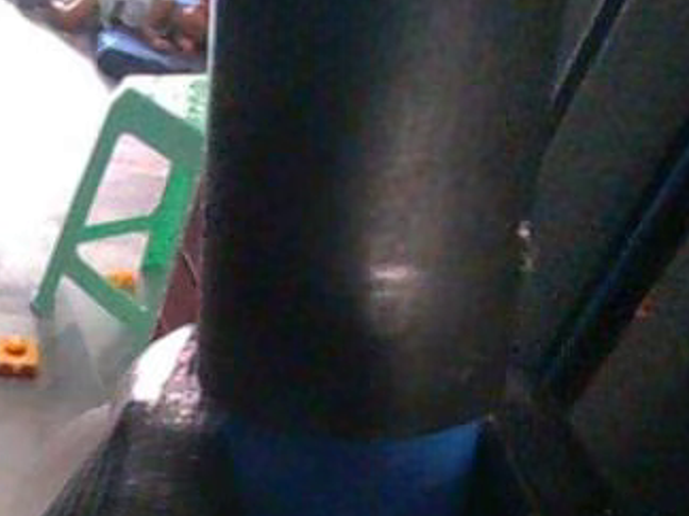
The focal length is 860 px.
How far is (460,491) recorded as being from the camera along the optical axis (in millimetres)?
68

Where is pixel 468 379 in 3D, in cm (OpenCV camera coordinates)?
(0.9, 0.9, 6.6)

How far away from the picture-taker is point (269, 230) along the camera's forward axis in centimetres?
6.1

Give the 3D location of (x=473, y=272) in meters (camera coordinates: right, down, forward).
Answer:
(0.009, 0.001, 0.064)

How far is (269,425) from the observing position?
0.064 metres

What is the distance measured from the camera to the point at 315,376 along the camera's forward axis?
6.2 centimetres

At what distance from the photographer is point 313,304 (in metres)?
0.061

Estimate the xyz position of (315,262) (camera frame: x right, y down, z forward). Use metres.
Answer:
(-0.002, 0.000, 0.060)

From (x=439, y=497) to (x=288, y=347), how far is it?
0.017 metres

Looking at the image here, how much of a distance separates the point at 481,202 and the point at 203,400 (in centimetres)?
2.7

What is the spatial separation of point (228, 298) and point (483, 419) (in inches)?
0.87

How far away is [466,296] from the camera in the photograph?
2.52 inches

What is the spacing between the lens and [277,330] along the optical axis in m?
0.062

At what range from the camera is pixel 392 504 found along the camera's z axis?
6.5 cm

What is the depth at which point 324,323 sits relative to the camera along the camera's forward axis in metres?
0.061
